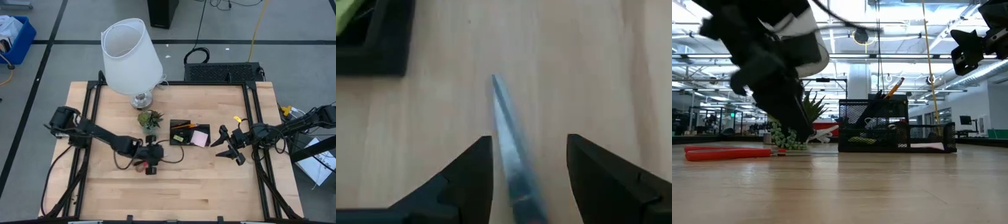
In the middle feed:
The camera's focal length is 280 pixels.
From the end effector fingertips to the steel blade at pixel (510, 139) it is 0.03 metres.
